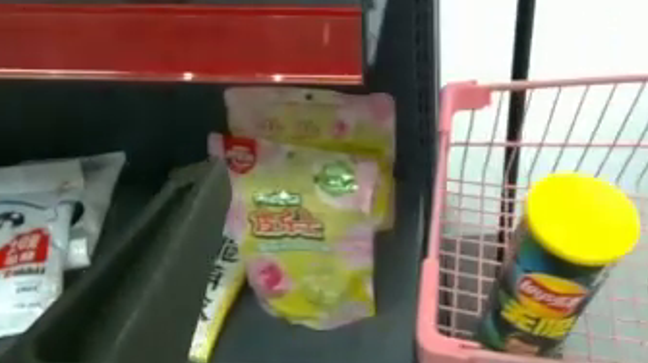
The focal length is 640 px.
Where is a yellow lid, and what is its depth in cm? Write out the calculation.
Position in the image: (581, 211)
Endpoints: (527, 220), (639, 220)
Size in the image = 639 - 527 = 112 px
Real size ≈ 7.0 cm
Distance from the camera = focal length × real size / size in the image = 640 × 7.0 / 112 = 40.0 cm
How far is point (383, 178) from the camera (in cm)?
67.2
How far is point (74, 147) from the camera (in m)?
0.830
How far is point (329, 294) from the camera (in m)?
0.644
